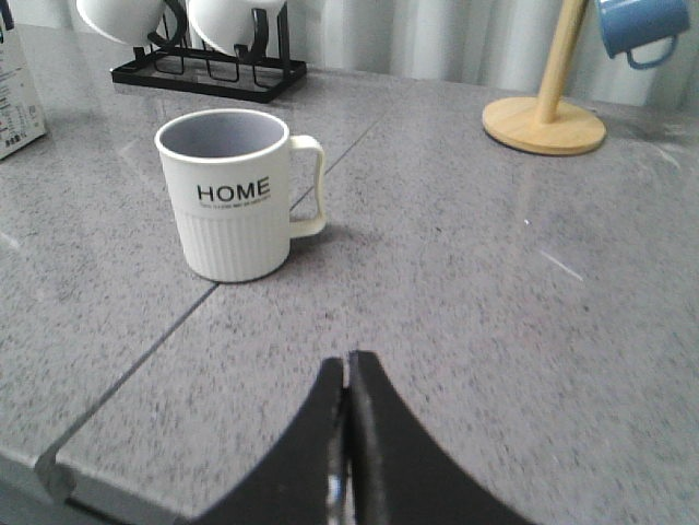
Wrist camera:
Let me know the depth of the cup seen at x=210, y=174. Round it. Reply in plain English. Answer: The z-distance from the camera to the cup seen at x=210, y=174 is 32 centimetres.
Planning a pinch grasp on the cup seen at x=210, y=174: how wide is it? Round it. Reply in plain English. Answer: Side to side, the width of the cup seen at x=210, y=174 is about 10 centimetres.
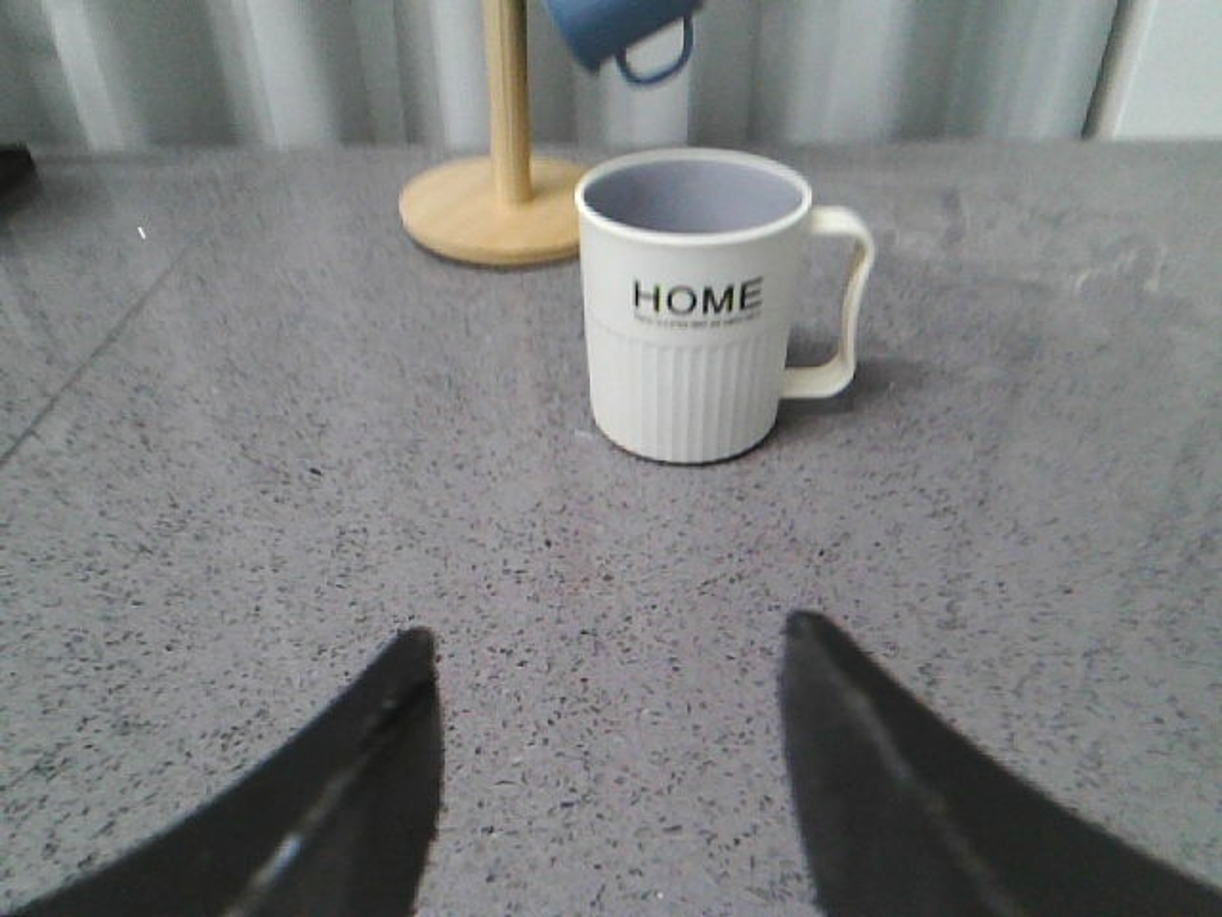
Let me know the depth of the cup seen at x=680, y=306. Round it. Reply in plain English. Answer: The z-distance from the camera to the cup seen at x=680, y=306 is 32 centimetres.
